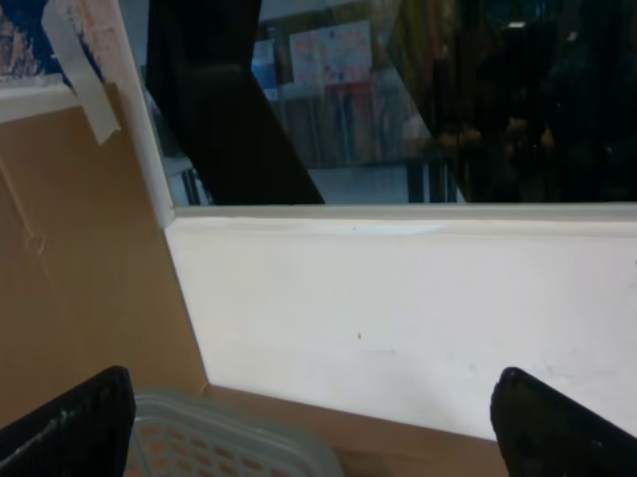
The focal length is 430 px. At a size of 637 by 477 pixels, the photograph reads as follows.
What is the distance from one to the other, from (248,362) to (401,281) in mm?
366

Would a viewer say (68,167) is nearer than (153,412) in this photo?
No

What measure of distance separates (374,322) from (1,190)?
0.540 metres

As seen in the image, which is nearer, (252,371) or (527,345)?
(527,345)

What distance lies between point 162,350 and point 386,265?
0.440 metres

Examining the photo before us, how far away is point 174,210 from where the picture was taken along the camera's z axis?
0.789m

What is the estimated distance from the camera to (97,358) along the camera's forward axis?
648 millimetres

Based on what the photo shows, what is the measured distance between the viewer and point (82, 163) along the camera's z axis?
0.617 m

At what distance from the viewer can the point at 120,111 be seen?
676 millimetres

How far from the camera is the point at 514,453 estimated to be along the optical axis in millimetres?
86

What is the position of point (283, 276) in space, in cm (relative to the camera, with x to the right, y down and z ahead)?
(-5.9, 6.2, 71.3)

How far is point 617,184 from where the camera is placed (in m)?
0.524

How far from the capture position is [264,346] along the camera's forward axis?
2.604 ft

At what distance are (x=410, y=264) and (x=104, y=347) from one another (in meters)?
0.484

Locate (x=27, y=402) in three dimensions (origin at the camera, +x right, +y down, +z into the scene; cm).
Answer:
(-38.1, 21.4, 54.9)

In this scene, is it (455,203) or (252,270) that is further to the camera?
(252,270)

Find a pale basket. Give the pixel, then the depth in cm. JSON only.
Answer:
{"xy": [228, 444], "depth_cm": 42.6}

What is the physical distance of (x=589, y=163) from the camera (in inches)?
20.64
